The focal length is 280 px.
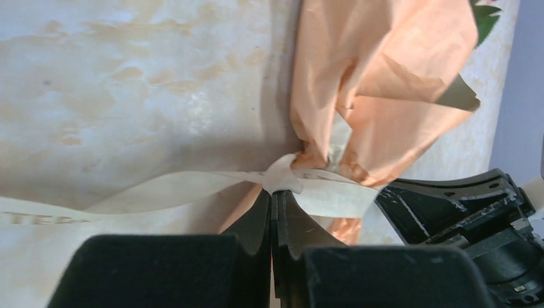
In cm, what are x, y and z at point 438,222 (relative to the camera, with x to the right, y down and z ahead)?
(15.0, 6.3, 25.4)

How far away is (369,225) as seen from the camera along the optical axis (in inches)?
13.15

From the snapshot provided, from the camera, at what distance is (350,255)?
0.107ft

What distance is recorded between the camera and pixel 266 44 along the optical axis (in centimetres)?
20.1

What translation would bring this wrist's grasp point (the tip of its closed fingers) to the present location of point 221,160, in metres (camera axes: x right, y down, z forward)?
(-0.039, -0.015, 0.047)

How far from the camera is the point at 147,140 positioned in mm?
164

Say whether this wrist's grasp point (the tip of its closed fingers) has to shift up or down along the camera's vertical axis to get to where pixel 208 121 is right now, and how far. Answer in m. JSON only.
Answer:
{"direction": "up", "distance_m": 0.041}

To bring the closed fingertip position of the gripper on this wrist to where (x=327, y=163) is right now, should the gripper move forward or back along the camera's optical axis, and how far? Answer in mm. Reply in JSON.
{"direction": "forward", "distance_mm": 40}

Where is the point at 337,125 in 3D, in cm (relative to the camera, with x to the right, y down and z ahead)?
(4.1, -1.9, 18.4)

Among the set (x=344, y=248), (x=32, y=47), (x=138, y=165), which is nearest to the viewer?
(x=344, y=248)

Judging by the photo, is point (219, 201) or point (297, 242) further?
point (219, 201)

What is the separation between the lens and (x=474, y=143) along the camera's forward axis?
0.505 meters

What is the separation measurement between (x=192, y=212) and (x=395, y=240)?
306 millimetres

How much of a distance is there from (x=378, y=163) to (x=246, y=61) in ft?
0.373

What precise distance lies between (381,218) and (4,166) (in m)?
0.348

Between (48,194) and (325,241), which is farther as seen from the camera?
(48,194)

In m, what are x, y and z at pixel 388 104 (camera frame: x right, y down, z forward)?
(0.073, -0.032, 0.181)

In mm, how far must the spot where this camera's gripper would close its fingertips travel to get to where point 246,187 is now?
68

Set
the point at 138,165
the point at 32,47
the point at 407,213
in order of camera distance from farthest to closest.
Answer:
the point at 407,213
the point at 138,165
the point at 32,47

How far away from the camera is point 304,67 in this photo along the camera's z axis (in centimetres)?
19.3

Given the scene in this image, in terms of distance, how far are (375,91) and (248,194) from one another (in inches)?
4.65

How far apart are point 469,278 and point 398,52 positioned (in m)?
0.172

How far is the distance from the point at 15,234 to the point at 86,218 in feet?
0.094

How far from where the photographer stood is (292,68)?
0.219 m

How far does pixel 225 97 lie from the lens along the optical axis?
0.620ft

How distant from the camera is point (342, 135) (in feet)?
0.606

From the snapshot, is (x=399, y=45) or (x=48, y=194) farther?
(x=399, y=45)
